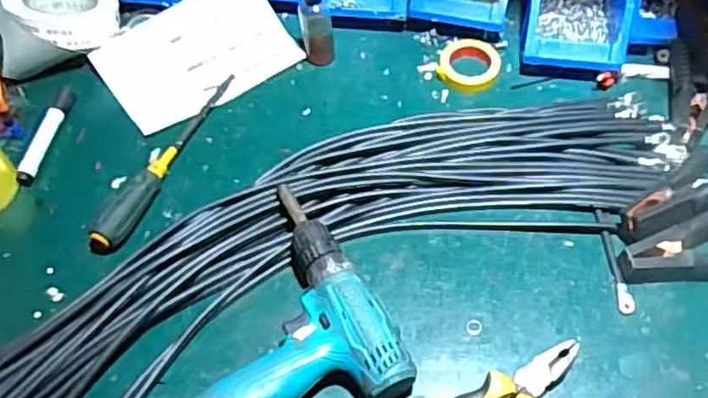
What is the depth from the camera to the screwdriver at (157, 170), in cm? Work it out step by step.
Edge pixels: (229, 76), (99, 254)
Physical size across the line of sight ≈ 23.2 cm
Apparent size = √((229 − 99)² + (254 − 76)²) = 220 px
Focal length ≈ 640 px
Depth = focal length × physical size / apparent size = 640 × 23.2 / 220 = 67.5 cm
